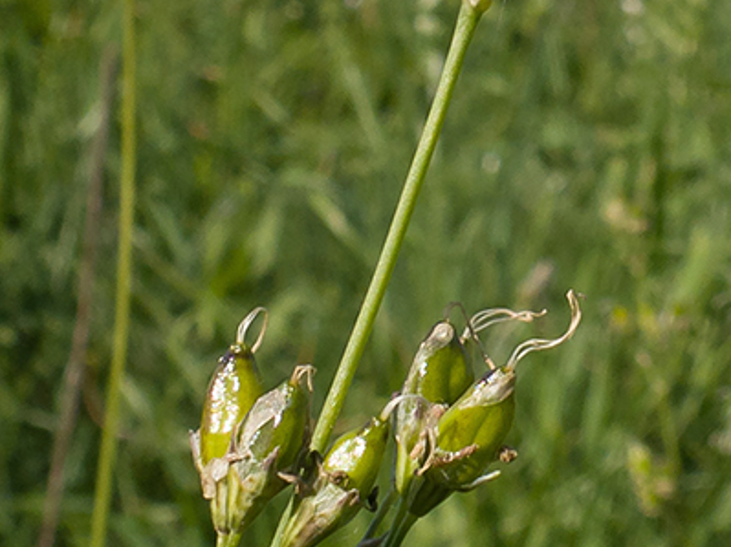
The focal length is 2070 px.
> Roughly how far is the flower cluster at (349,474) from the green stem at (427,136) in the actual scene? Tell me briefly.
Best guess: 2.5 centimetres.
